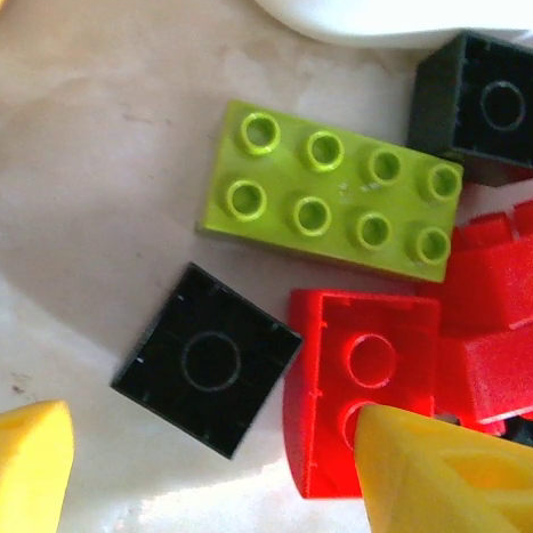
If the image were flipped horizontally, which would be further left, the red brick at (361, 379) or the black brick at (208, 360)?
the red brick
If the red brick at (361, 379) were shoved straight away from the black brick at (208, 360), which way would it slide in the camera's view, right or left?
right
